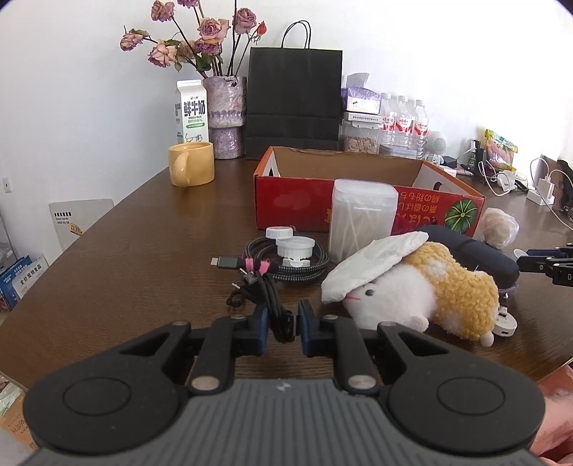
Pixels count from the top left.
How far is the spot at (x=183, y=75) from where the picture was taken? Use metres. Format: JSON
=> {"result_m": 0.689}
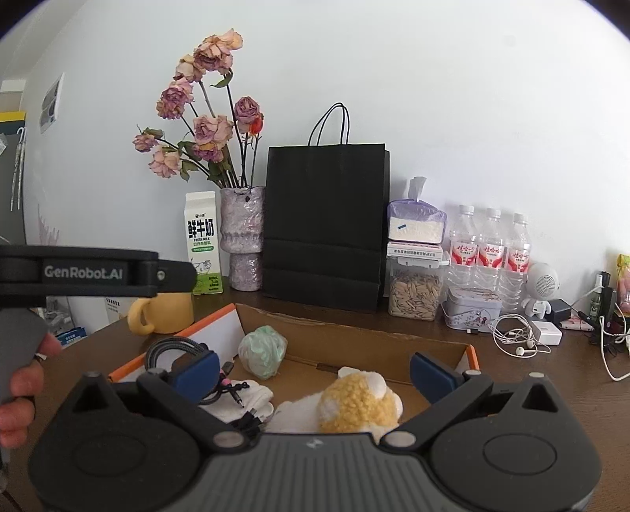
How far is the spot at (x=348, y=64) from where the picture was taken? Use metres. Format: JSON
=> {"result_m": 0.539}
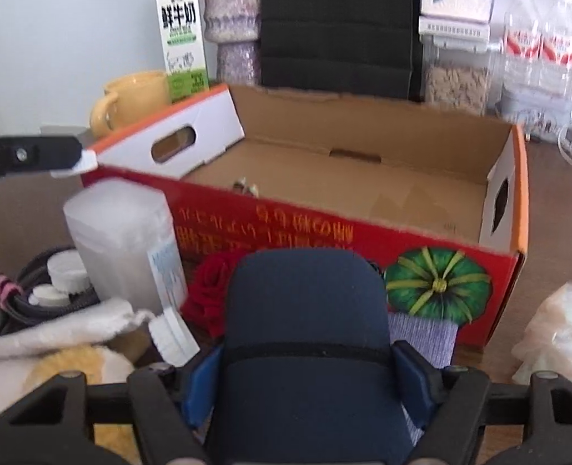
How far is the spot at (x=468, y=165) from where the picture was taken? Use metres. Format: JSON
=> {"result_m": 0.381}
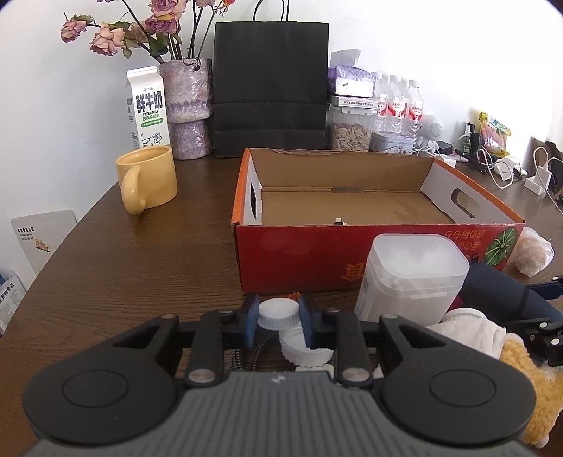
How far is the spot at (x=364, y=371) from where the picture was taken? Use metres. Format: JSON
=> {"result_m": 0.060}
